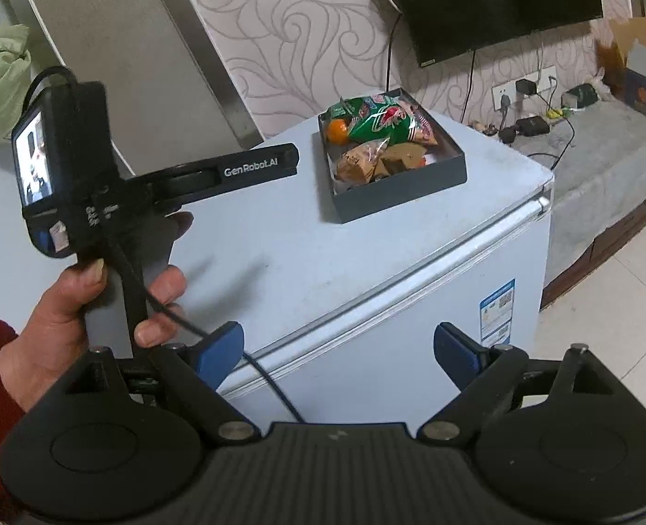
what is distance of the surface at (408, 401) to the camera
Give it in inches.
18.6 inches.

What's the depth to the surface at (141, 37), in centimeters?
55.7 centimeters.

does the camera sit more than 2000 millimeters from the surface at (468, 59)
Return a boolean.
False

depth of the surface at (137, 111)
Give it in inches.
25.9 inches.

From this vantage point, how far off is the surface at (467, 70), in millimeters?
866 millimeters.

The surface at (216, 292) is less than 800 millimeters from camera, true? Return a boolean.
True

